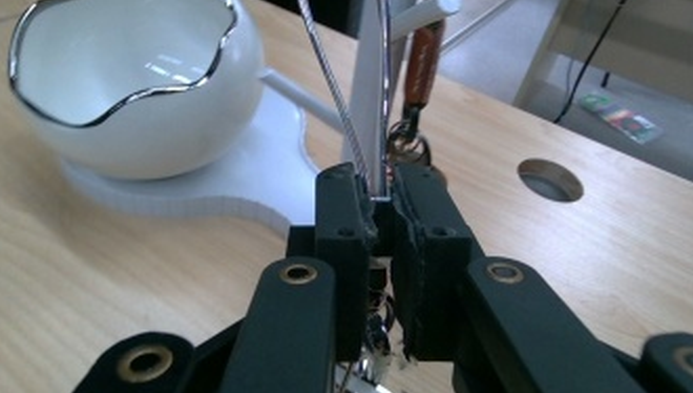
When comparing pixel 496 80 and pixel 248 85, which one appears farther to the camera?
pixel 496 80

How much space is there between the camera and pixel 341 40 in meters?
0.47

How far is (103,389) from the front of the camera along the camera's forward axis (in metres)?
0.05

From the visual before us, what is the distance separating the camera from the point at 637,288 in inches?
11.12

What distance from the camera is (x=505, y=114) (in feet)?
1.34

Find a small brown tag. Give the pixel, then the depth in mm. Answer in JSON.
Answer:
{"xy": [423, 61], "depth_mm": 185}

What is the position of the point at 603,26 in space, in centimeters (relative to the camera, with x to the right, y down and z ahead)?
(72.7, -48.1, 127.7)

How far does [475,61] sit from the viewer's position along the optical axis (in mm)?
2060

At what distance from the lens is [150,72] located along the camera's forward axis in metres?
0.29

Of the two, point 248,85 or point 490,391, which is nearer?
point 490,391

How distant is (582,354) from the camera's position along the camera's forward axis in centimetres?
5.7

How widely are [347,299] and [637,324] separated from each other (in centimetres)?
25.1

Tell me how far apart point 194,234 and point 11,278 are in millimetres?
89

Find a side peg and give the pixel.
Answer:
(425, 13)

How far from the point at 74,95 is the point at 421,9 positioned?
0.746 feet

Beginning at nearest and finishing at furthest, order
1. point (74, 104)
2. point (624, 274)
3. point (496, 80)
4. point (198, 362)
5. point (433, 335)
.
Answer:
1. point (198, 362)
2. point (433, 335)
3. point (74, 104)
4. point (624, 274)
5. point (496, 80)

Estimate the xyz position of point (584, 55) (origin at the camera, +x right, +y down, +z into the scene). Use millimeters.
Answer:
(708, -419, 1348)

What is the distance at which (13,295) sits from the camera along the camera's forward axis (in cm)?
21.8

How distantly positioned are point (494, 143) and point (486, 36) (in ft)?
7.05
